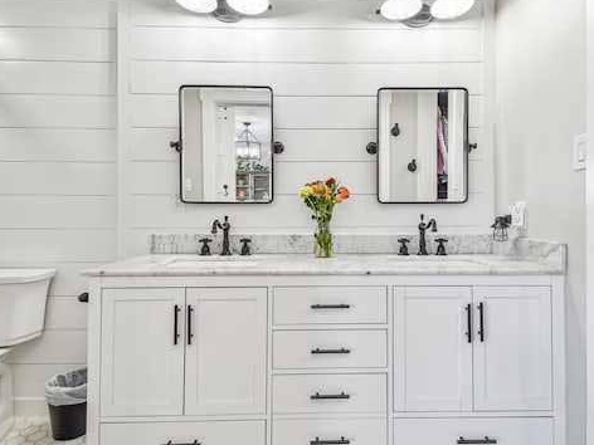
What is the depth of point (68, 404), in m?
1.721
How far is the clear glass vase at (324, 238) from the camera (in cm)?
185.2
